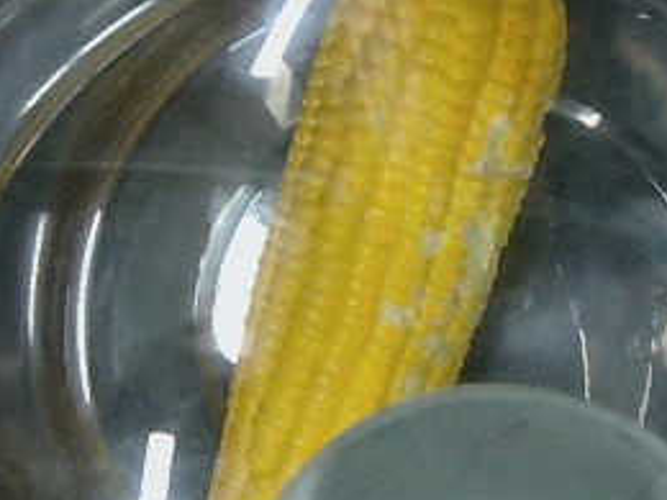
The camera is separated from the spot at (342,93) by 23.7 cm.
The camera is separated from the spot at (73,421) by 27.9 cm.
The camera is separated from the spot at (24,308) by 25.9 cm.
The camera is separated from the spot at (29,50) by 20.7 cm.
